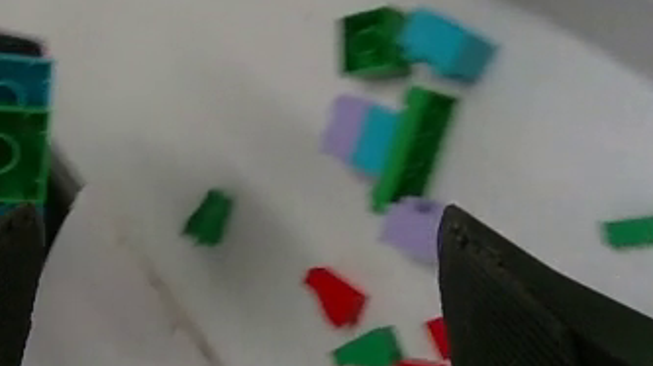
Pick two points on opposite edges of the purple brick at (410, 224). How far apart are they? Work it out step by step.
Physical size: about 2.6 cm
Endpoints: (407, 255), (414, 198)
Size in pixels = sqrt((414 - 407)^2 + (255 - 198)^2) = 57 px
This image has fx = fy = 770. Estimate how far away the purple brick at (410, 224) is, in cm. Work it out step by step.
Distance = focal length * physical size / size in pixels = 770 * 2.6 / 57 = 35.1 cm
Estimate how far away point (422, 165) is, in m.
0.375
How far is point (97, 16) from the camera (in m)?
0.591
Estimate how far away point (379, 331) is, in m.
0.380
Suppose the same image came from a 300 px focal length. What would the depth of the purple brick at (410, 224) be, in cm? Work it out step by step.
Distance = focal length * physical size / size in pixels = 300 * 2.6 / 57 = 13.7 cm
